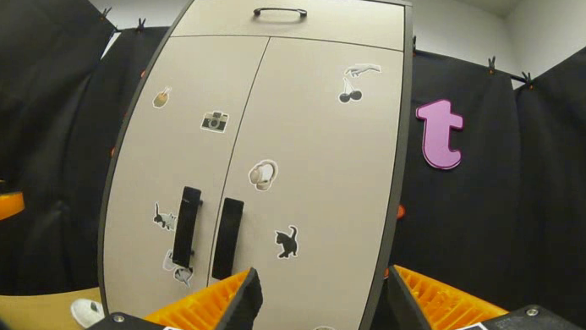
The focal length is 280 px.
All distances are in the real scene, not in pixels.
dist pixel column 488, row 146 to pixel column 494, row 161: 8.3 centimeters
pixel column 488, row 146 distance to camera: 90.3 centimeters
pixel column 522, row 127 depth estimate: 73.4 centimeters
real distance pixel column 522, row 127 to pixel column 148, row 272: 123.4 centimeters
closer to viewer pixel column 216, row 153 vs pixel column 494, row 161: Pixel column 216, row 153
